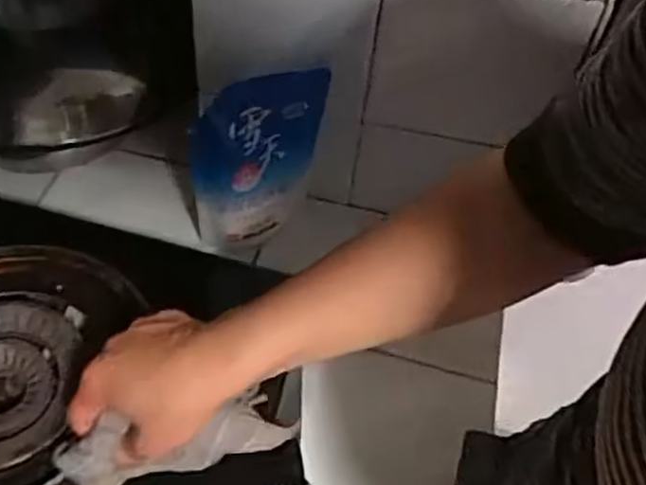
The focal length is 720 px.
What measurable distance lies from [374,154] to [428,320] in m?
0.28

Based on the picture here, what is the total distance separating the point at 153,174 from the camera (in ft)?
2.35

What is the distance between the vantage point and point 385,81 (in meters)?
0.59

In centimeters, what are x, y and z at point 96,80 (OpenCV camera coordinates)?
(-20.9, -14.9, 63.4)

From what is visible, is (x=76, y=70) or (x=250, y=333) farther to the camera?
(x=76, y=70)

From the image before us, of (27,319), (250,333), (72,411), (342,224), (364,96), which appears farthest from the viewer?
(342,224)

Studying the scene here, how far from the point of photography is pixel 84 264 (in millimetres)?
553

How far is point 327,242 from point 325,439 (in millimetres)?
202

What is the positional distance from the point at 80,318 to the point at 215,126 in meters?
0.18

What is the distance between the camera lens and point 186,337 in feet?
1.39

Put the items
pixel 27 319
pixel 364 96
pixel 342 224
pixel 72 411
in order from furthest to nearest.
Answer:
1. pixel 342 224
2. pixel 364 96
3. pixel 27 319
4. pixel 72 411

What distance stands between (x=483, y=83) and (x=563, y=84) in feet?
0.19

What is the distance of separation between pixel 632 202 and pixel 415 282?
0.385ft

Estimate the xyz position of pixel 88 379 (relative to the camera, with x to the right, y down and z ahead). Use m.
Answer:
(-0.139, 0.081, 0.429)

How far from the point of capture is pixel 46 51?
62.3cm

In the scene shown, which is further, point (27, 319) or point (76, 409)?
point (27, 319)

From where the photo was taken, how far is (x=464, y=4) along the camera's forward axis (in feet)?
1.68

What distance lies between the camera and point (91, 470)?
17.89 inches

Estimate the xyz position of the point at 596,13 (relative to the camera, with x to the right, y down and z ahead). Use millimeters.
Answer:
(189, -159, 501)

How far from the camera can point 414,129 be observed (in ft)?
2.03

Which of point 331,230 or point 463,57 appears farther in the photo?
point 331,230

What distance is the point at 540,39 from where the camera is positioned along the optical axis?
52.8cm

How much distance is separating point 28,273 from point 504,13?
408 mm
